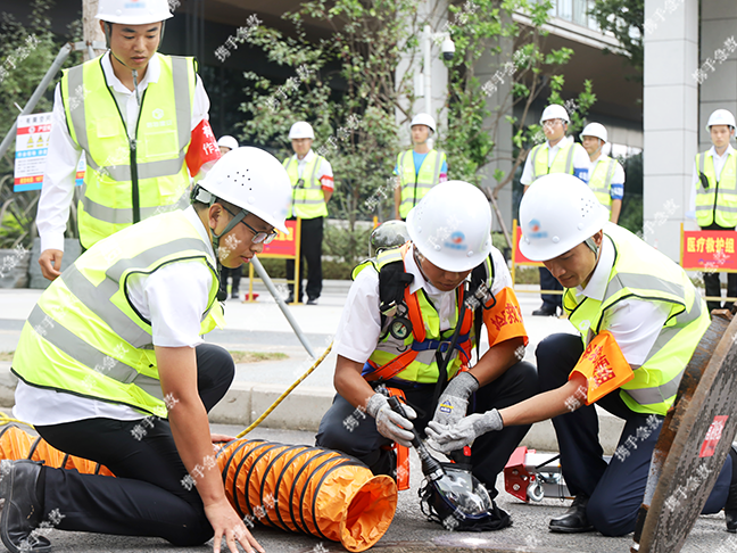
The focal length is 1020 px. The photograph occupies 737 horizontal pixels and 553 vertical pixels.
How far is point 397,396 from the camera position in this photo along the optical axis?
4061 millimetres

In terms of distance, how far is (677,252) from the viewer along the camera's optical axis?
17504 millimetres

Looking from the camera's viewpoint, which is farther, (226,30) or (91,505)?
(226,30)

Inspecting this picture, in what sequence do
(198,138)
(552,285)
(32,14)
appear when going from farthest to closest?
(32,14) → (552,285) → (198,138)

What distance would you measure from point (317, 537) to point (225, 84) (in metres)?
24.3

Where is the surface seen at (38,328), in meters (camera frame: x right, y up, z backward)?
(-1.10, -0.17, -3.39)

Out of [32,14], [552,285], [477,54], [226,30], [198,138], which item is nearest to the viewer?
[198,138]

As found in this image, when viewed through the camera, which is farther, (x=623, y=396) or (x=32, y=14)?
(x=32, y=14)

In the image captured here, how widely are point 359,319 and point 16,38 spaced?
1933 cm

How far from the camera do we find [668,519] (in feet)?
9.30

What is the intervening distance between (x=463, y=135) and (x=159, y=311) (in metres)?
15.1

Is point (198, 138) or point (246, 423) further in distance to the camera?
point (246, 423)

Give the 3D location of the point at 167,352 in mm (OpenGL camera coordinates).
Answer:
(-621, -234, -3161)

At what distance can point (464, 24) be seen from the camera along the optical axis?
59.5 feet

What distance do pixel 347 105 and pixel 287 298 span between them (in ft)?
17.6

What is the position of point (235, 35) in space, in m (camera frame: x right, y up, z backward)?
(-3.50, 6.36, -27.04)

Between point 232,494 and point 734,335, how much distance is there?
1952mm

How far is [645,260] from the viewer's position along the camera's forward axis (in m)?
3.65

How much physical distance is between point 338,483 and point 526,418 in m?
0.73

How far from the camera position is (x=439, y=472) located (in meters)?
3.79

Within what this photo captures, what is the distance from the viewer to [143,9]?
435 cm

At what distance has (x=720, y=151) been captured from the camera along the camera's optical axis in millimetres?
11463

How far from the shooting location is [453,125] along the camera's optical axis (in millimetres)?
18186
